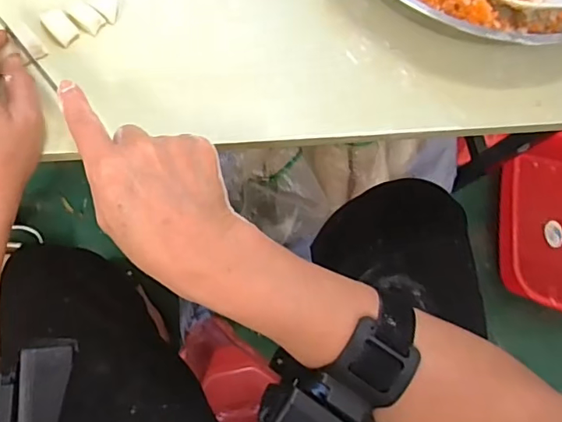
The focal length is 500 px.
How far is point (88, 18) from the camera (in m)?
0.362
